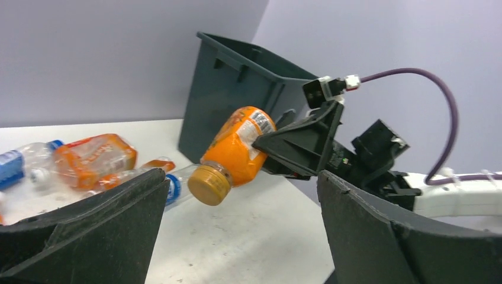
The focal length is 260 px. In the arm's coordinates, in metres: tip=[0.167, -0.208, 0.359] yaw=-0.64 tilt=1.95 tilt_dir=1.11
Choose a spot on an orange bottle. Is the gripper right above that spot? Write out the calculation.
Orange bottle: at (232, 161)
Spot straight below the gripper: below the picture
Gap right in the picture ≈ 0.007 m
Gap up in the picture ≈ 0.093 m
Picture right, in the arm's axes = (cos(yaw), sin(yaw)) = (cos(-0.64), sin(-0.64)) = (0.802, -0.597)
Picture up, in the arm's axes = (-sin(yaw), cos(yaw)) = (0.597, 0.802)
Move = gap right × picture right + gap up × picture up = 0.007 × (0.802, -0.597) + 0.093 × (0.597, 0.802) = (0.061, 0.070) m
Target = tip + move = (0.167, -0.208) + (0.061, 0.070) = (0.228, -0.138) m
Length of the move = √(0.061² + 0.070²) = 0.093 m
Lined up (within 0.02 m)? 0.093 ≥ 0.02, so no
